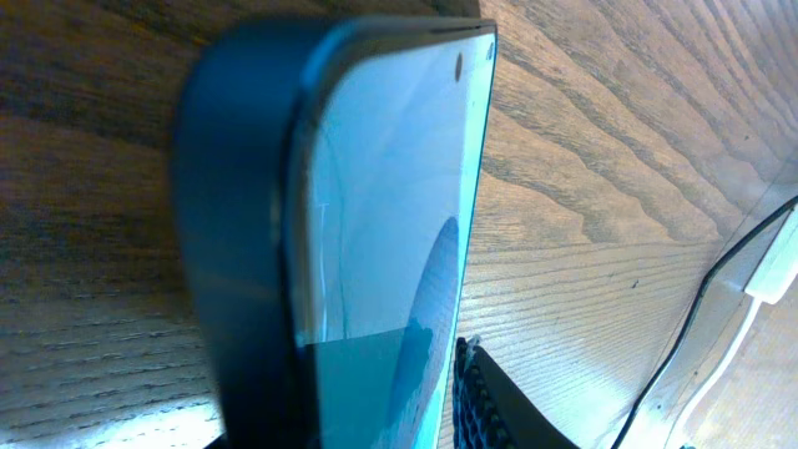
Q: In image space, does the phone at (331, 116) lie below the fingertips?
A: No.
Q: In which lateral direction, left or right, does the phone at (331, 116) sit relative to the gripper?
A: Left for the phone at (331, 116).
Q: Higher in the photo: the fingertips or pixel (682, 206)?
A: In the photo, pixel (682, 206) appears higher than the fingertips.
